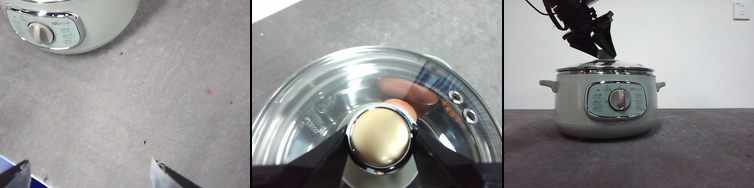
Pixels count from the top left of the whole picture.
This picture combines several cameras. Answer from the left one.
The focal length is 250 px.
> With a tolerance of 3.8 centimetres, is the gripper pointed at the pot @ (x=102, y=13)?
No.
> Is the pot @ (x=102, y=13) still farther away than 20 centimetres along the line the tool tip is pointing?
Yes.
